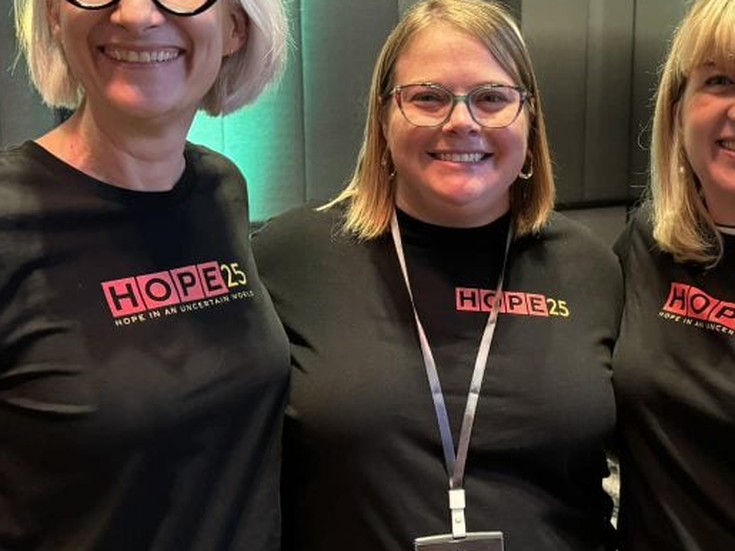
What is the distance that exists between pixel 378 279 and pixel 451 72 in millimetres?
308

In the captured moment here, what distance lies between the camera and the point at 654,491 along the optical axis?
1300 millimetres

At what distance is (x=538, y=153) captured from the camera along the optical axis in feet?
4.87

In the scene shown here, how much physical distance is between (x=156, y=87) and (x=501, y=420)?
59 centimetres

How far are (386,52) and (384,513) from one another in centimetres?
67

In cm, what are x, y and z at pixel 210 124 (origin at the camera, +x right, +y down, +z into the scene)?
(-74, -73, 485)

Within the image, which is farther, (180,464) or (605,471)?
(605,471)

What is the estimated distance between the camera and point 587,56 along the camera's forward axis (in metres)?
6.04

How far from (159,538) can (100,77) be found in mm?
532

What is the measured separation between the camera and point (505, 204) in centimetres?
147

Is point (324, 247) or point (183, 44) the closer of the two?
point (183, 44)

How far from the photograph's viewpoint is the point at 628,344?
4.44 ft

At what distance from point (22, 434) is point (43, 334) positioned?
0.36 ft

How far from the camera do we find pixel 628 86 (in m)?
6.27

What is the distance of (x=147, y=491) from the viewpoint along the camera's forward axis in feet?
3.77

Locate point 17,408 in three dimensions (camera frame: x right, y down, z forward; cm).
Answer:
(-37, 14, 112)

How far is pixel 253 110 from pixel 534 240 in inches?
144

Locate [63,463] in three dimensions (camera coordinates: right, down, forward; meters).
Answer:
(-0.33, 0.20, 1.12)

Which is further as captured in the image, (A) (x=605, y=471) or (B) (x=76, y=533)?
(A) (x=605, y=471)

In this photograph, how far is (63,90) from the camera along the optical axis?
1.32m

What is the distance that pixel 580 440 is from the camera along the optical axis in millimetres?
1293
